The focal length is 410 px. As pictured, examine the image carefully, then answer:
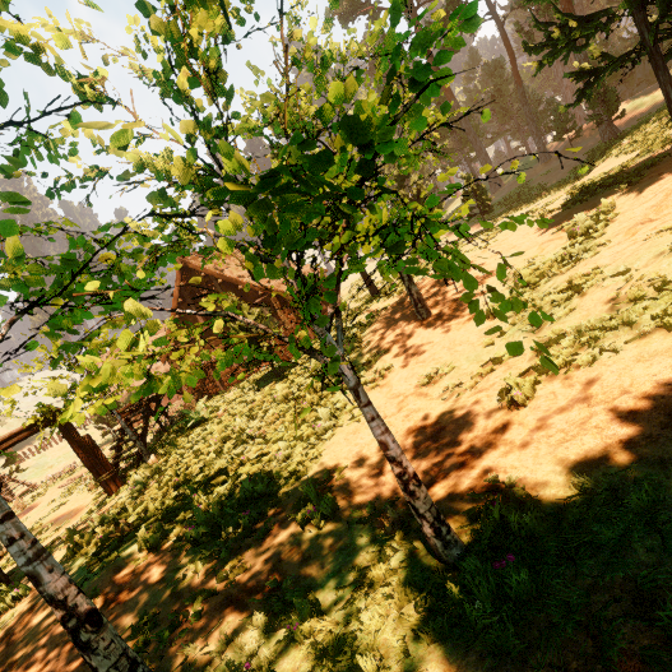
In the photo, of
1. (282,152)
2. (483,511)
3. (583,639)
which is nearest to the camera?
(282,152)

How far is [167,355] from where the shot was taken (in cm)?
2492

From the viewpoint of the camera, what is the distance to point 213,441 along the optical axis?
1145 centimetres

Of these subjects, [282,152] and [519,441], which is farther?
[519,441]

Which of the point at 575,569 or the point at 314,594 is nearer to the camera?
the point at 575,569

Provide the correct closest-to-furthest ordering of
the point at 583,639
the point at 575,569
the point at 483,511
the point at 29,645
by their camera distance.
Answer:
the point at 583,639, the point at 575,569, the point at 483,511, the point at 29,645

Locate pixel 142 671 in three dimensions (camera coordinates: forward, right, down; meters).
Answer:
(3.70, -1.88, 3.25)

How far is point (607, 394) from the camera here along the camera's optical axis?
15.6 ft

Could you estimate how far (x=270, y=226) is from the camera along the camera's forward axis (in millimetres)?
2083

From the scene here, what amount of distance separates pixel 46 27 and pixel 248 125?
210 inches

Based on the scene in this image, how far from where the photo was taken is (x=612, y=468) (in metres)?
3.83

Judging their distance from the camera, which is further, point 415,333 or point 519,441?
point 415,333

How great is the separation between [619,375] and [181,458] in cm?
1120

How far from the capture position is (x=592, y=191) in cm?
1359

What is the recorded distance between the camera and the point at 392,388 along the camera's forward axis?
9.60 metres

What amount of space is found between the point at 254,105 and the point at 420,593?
8.98m

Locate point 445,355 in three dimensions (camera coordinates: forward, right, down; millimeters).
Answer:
(9411, 2516, 473)

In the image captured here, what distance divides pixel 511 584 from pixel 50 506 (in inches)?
827

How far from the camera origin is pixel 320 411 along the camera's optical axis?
9344mm

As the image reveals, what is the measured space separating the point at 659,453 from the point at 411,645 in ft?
9.22

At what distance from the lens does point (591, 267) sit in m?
8.32

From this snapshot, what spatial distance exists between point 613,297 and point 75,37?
7184 millimetres

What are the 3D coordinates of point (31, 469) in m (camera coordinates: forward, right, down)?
(39.69, -30.60, 13.53)
